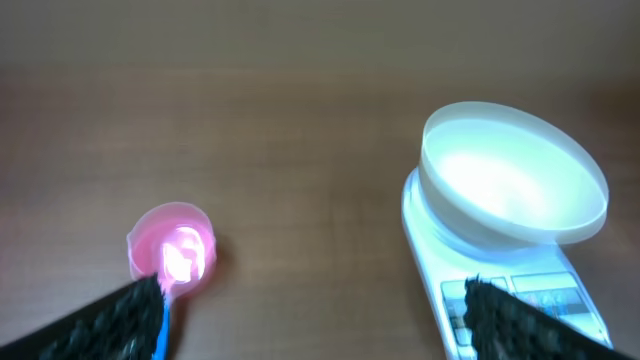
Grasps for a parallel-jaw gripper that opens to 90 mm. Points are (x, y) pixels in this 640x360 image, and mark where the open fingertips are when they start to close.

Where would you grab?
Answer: [[125, 264], [220, 239]]

